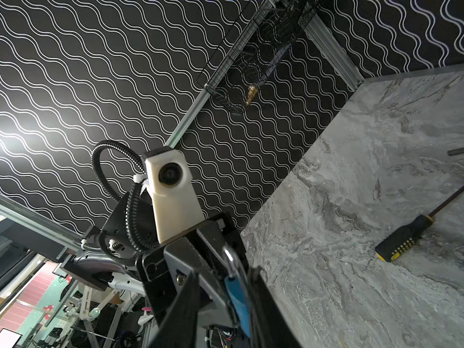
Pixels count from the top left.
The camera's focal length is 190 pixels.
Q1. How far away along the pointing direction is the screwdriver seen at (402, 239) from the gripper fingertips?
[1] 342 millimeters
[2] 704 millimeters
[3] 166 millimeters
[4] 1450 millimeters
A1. 3

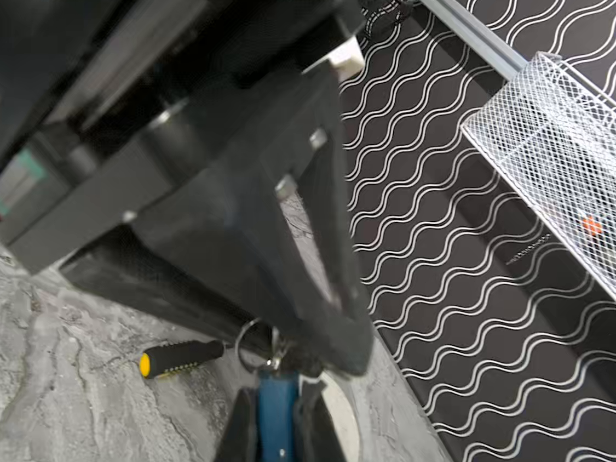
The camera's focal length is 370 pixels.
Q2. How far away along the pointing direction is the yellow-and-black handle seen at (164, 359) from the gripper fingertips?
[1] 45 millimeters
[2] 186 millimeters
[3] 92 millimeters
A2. 2

